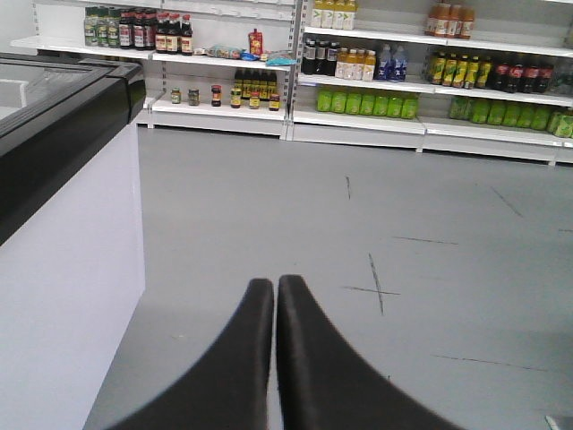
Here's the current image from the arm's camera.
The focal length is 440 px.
Is the separation between the surface at (269,128) and the camera under 200 cm? Yes or no? Answer: No.
Is the surface at (166,109) more than 600 cm from where the picture was taken? Yes or no? Answer: No.
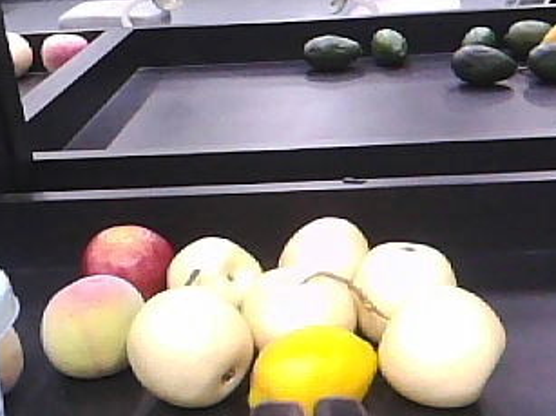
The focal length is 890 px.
Is the separation between the surface at (412,151) and the camera under 70 cm? Yes or no? Answer: No.
Is the surface at (134,156) more than 50 cm from where the picture was taken? Yes or no? Answer: Yes.
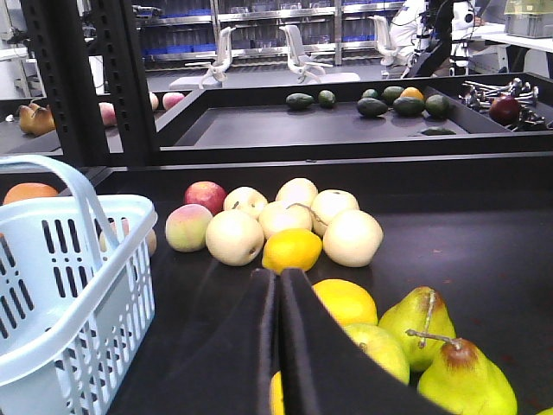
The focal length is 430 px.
Is the separation between the surface at (503,392) and the camera under 70 cm? Yes or no? Answer: Yes.
Is the surface at (200,218) more than 40 cm from where the picture was taken? Yes or no? Answer: Yes.
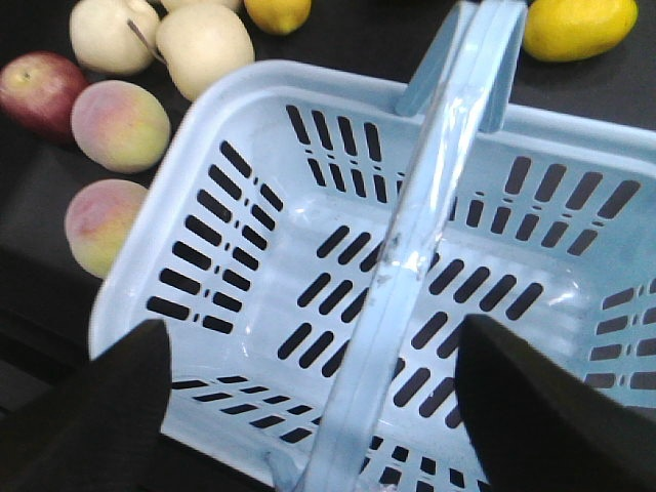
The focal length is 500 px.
Is the separation between the surface at (204,140) and the camera under 20 cm? Yes or no? Answer: No.
Is the surface at (203,81) more than 20 cm from where the picture was taken? Yes or no? Answer: Yes.
